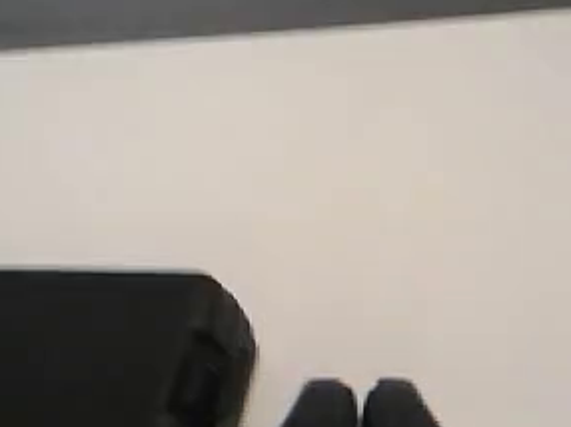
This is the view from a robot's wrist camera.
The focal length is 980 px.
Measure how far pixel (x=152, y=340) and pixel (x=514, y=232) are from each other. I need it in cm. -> 15.5 cm
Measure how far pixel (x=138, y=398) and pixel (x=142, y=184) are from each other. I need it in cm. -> 15.2 cm
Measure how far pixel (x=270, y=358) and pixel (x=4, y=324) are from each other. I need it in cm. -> 10.1 cm
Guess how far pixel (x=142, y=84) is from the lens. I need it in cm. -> 50.1 cm
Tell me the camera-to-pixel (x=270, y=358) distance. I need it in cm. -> 39.3 cm
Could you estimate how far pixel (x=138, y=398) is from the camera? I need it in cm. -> 33.0 cm
